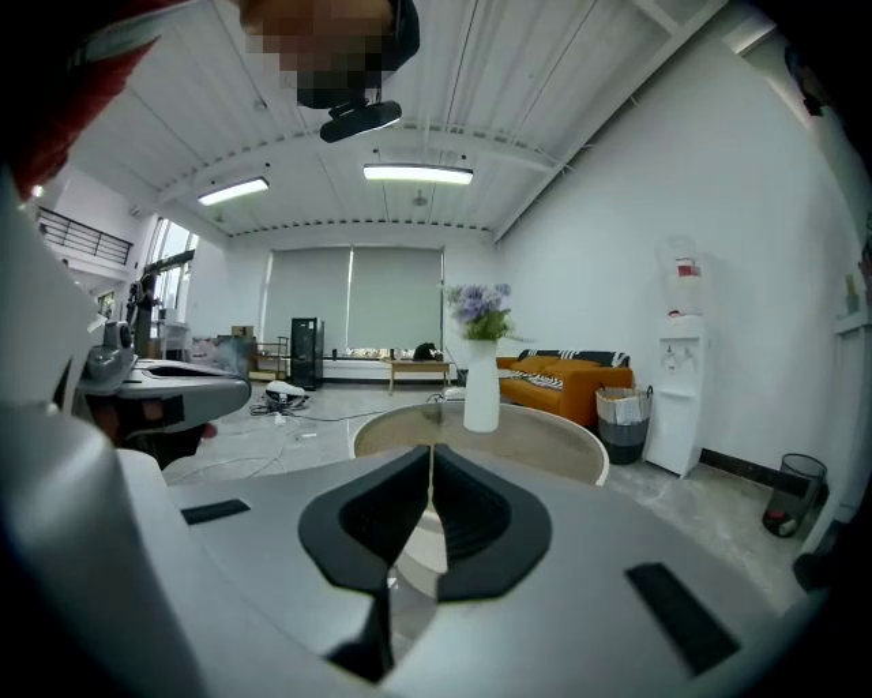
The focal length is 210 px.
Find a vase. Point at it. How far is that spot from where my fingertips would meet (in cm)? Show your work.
Where the fingertips would meet: pixel (419, 447), depth ~ 10.7 cm
Vase: pixel (483, 379), depth ~ 50.2 cm
Ahead = object depth - fingertip depth = 50.2 - 10.7 = 39.5 cm
Right of the fingertips ~ 13.2 cm
Down from the fingertips ~ 2.0 cm
Distance = sqrt(ahead**2 + right**2 + down**2) = sqrt(39.5**2 + 13.2**2 + 2.0**2) = 41.7 cm
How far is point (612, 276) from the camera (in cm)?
138.4
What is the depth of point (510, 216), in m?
2.83
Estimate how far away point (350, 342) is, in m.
3.54
